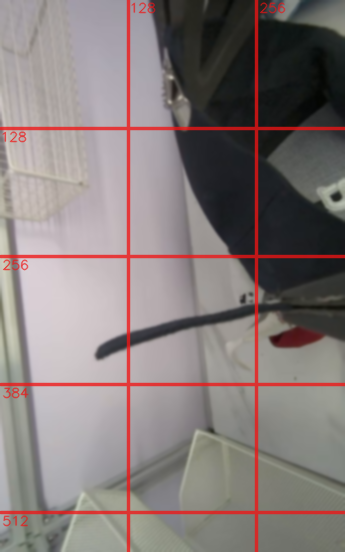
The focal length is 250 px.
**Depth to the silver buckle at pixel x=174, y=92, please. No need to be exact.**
approx. 0.15 m

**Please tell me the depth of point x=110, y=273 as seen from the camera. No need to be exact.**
approx. 0.50 m

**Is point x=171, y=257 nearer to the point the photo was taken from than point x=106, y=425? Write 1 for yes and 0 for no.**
0

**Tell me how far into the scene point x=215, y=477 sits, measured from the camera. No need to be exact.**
approx. 0.36 m

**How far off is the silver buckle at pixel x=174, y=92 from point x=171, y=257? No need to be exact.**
approx. 0.46 m

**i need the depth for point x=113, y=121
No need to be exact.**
approx. 0.56 m

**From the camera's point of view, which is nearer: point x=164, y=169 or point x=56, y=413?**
point x=56, y=413

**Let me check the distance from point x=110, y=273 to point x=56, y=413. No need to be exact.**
approx. 0.27 m

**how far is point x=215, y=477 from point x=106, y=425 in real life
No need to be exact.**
approx. 0.20 m

